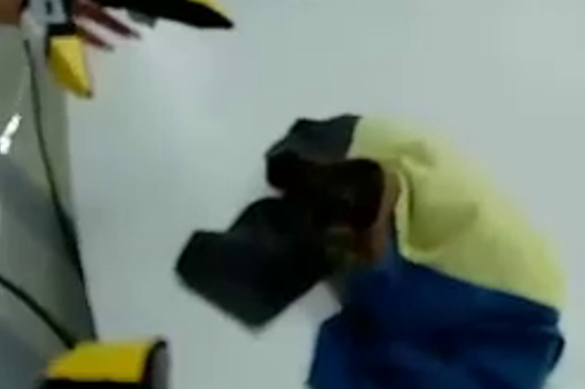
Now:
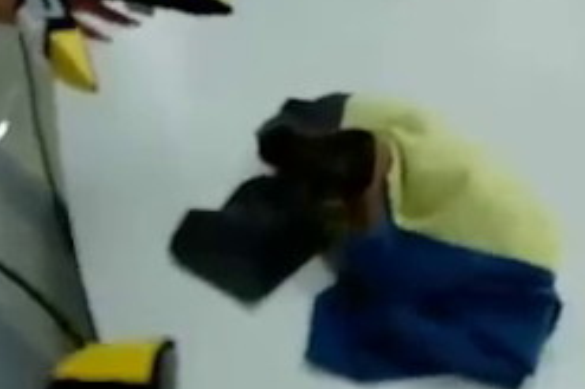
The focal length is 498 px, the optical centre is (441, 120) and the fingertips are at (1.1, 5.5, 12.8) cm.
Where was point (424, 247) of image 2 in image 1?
[429, 281]
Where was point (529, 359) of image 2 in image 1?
out of view
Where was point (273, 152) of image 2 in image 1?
[280, 176]
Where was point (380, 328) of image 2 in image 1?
[384, 361]
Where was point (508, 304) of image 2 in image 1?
[510, 342]
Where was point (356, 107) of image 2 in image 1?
[365, 133]
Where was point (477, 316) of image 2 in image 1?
[479, 353]
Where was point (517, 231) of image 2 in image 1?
[522, 267]
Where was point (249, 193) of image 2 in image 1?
[256, 215]
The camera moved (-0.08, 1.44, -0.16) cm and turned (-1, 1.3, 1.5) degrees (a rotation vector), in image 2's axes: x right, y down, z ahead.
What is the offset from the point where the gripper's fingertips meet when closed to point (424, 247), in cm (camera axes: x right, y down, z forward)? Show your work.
Same point in image 1: (429, 281)
Lens distortion: too large to triangulate
Estimated depth ≈ 26.3 cm
Right of the camera ≈ -0.9 cm
Down from the camera ≈ 6.9 cm
From the fingertips = (right, down, depth) - fingertips = (-0.9, 6.9, 26.3) - (1.1, 5.5, 12.8) = (-2.0, 1.4, 13.5) cm
Between the fingers? no
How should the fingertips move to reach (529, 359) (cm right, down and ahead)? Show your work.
Same point in image 1: out of view, so can't triangulate
Estimated depth ≈ 22.2 cm
Right of the camera ≈ 4.3 cm
Down from the camera ≈ 11.7 cm
From the fingertips = (right, down, depth) - fingertips = (4.3, 11.7, 22.2) - (1.1, 5.5, 12.8) = (3.2, 6.2, 9.4) cm
Between the fingers? no
